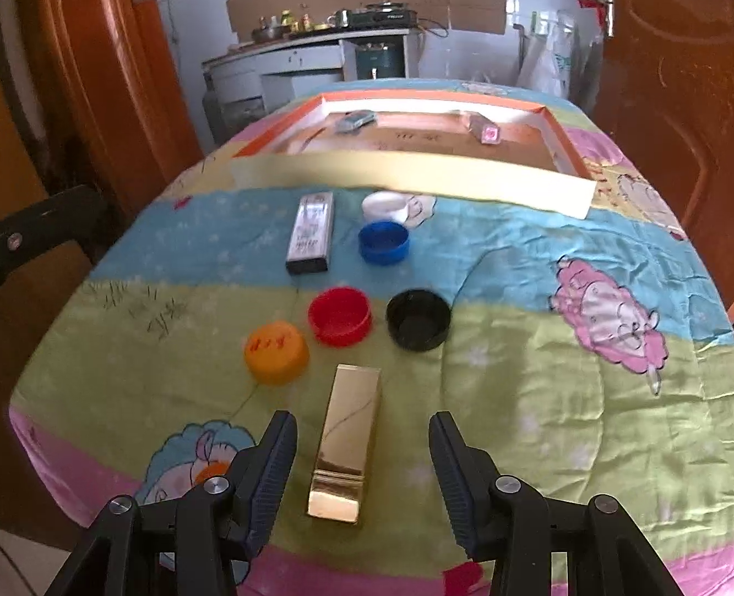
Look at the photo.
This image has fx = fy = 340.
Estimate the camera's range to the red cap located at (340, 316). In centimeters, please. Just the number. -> 16.6
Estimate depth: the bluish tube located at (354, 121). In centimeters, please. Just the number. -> 34.2
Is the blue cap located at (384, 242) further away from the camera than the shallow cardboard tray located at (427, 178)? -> No
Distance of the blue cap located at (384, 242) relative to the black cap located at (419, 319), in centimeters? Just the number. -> 6.5
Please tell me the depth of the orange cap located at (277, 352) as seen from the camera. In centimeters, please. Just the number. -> 14.8
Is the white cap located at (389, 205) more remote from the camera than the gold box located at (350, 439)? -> Yes
